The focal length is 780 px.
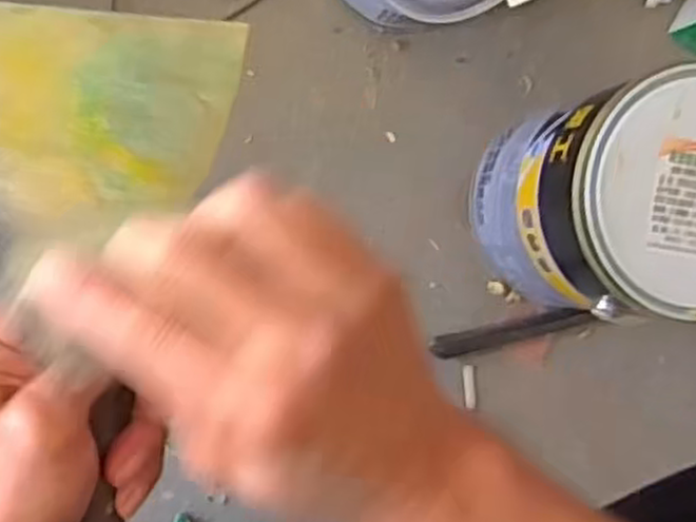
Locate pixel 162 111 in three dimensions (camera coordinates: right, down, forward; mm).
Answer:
(-74, -59, 304)

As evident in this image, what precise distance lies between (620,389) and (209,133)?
0.484m

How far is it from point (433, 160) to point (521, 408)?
8.40 inches

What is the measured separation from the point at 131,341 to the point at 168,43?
0.432 ft

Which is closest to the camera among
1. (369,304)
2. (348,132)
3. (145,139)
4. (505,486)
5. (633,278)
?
(369,304)

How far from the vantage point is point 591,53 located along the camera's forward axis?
2.158 ft

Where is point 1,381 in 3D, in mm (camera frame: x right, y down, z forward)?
(-122, 42, 260)

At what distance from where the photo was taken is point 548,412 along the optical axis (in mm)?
660

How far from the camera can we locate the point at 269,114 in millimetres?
595

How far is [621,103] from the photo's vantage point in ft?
1.607

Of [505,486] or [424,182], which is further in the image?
[424,182]

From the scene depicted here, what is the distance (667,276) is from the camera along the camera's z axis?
1.626 ft

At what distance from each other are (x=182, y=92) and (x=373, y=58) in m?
0.328

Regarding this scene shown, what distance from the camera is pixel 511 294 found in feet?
2.125

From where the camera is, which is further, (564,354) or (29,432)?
(564,354)

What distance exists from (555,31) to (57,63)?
464mm

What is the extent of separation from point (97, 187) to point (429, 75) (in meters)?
0.382

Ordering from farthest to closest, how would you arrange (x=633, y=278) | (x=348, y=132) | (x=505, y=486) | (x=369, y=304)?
(x=348, y=132) → (x=633, y=278) → (x=505, y=486) → (x=369, y=304)

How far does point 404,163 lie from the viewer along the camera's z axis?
0.623 m

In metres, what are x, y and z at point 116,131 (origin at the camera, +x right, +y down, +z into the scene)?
(-0.090, -0.051, 0.297)

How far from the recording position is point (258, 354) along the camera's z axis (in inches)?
8.98

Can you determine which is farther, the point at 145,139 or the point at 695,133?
the point at 695,133

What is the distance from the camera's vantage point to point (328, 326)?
230 millimetres
